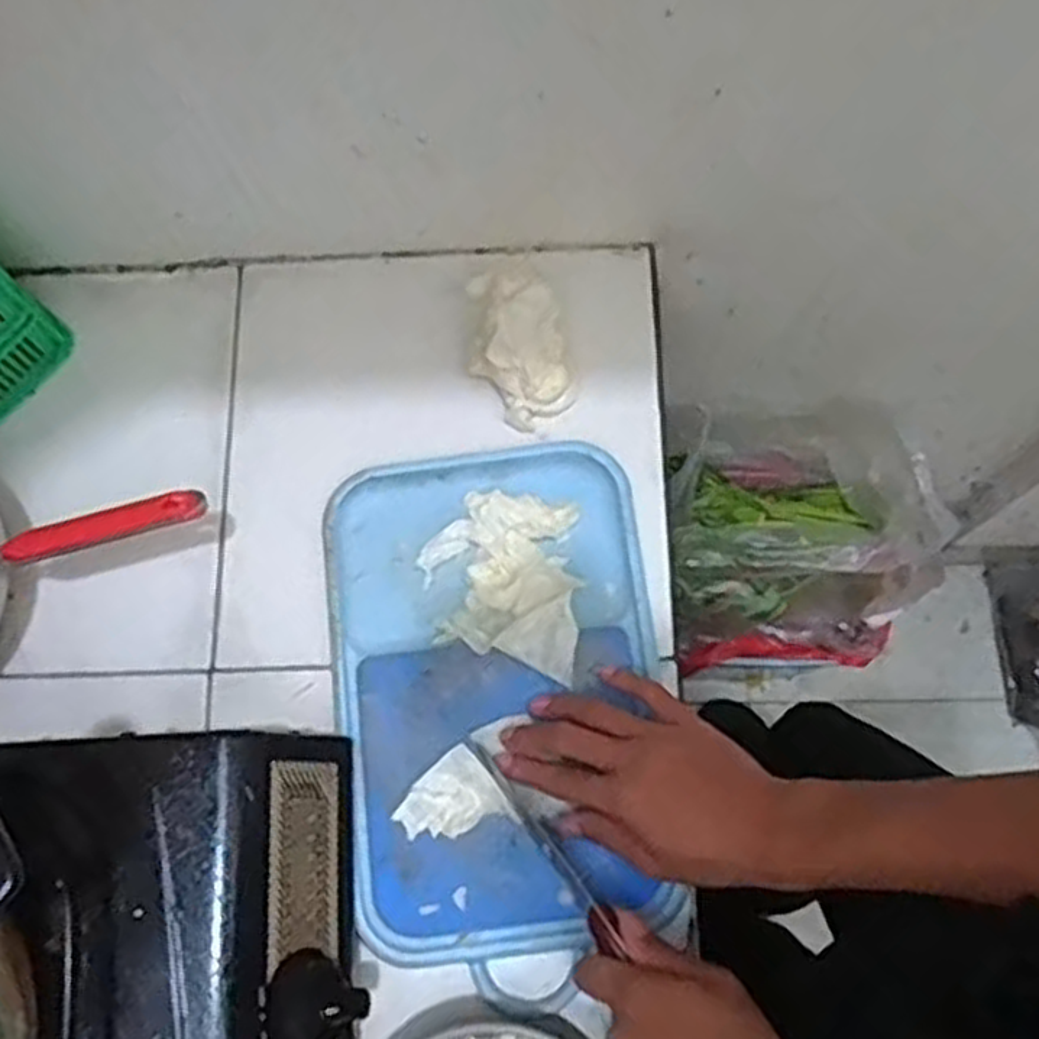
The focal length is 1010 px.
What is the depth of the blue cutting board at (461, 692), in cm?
61.8
